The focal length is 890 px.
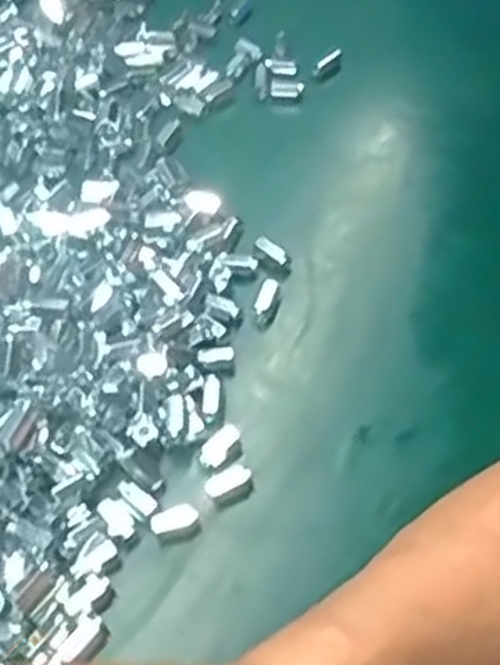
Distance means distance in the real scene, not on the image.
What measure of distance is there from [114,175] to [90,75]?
0.091 m

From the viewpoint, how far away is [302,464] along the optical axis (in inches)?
17.27

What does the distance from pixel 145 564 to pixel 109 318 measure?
12.2 centimetres

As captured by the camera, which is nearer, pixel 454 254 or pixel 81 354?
pixel 81 354

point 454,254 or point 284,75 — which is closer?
point 454,254

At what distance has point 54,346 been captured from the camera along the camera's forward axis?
0.438m

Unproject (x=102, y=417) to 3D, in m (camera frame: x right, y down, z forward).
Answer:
(-0.071, 0.040, 0.435)

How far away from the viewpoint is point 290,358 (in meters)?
0.469

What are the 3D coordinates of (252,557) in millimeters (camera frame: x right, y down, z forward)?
(2, 102, 417)

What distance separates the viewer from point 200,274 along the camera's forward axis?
473 millimetres

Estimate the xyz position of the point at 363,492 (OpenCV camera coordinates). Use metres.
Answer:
(0.055, 0.077, 0.434)

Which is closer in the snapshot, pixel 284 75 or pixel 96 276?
pixel 96 276

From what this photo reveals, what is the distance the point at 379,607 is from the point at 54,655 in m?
0.151

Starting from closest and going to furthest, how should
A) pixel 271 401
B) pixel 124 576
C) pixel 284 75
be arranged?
1. pixel 124 576
2. pixel 271 401
3. pixel 284 75

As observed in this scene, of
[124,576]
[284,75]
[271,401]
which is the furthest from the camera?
[284,75]

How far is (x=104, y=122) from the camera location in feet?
1.785

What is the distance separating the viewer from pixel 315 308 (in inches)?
18.85

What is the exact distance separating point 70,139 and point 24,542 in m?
0.253

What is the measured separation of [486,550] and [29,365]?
222mm

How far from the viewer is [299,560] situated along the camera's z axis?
0.419 m

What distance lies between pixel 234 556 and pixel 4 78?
0.343m

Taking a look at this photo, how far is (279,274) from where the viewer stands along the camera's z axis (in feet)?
1.619

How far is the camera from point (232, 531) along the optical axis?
42.4 cm
